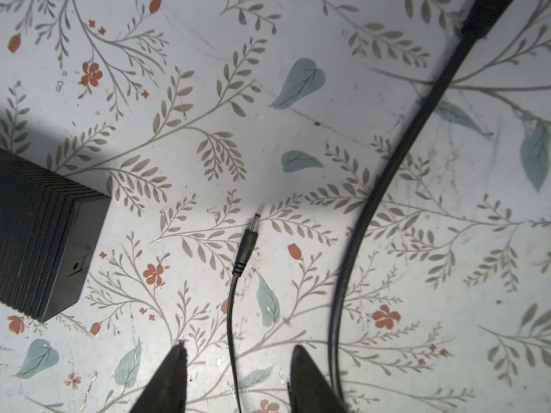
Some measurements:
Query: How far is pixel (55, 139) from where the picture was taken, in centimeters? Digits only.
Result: 13.9
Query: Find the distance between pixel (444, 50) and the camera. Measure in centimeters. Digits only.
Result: 15.3
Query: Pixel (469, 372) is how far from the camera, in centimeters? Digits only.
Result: 17.1
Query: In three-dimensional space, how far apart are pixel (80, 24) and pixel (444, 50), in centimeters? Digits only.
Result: 19.8
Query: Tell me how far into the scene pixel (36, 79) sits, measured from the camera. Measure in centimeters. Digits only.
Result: 13.6
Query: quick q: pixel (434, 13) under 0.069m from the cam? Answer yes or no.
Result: no
